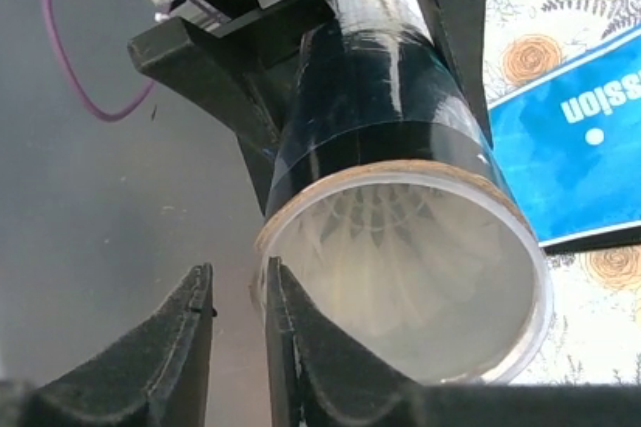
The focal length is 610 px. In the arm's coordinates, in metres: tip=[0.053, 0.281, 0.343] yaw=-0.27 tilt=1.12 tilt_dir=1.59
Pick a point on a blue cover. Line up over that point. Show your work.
Blue cover: pixel (624, 140)
Where the gripper would land: (477, 294)
Error right in the picture ≈ 0.097 m
Error up in the picture ≈ 0.094 m
Picture right, in the arm's axes = (cos(yaw), sin(yaw)) = (cos(-0.27), sin(-0.27)) = (0.964, -0.267)
Picture up, in the arm's axes = (-sin(yaw), cos(yaw)) = (0.267, 0.964)
Move = error right * picture right + error up * picture up = 0.097 * (0.964, -0.267) + 0.094 * (0.267, 0.964) = (0.119, 0.065) m
Goal = tip + move = (0.053, 0.281) + (0.119, 0.065) = (0.172, 0.346) m
Length of the move = sqrt(0.119^2 + 0.065^2) = 0.136 m
Already lined up (within 0.02 m)? 0.136 >= 0.02, so no
